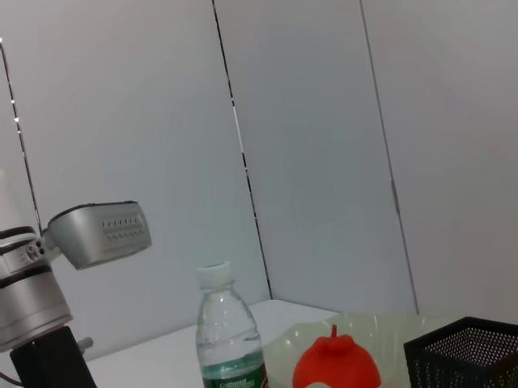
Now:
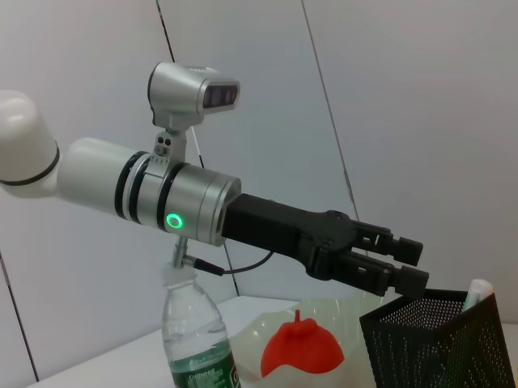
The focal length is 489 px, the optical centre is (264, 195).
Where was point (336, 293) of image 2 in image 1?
[375, 308]
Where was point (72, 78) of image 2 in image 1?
[125, 72]
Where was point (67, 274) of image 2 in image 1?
[107, 264]
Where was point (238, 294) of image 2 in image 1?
[271, 297]
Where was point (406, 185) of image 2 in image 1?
[459, 202]
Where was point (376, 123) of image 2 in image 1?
[431, 135]
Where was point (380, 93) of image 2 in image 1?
[438, 104]
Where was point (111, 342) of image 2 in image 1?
[144, 335]
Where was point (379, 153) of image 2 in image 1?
[431, 166]
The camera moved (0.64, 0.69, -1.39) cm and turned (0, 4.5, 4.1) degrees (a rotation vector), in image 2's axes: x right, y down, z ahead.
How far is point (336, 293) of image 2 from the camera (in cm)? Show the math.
Match in image 1: (375, 308)
Lens distortion: small
Without the rotation = (375, 308) rotated by (0, -4.5, -4.1) degrees = (343, 300)
Parallax in x = 343 − 336 = 7 px, too small to triangulate
Depth ≈ 79.0 cm
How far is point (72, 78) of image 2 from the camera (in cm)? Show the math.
Match in image 1: (125, 72)
Lens distortion: small
Without the rotation = (125, 72) rotated by (0, -4.5, -4.1) degrees = (74, 81)
Parallax in y = 81 − 78 = 3 px, too small to triangulate
Depth ≈ 90.3 cm
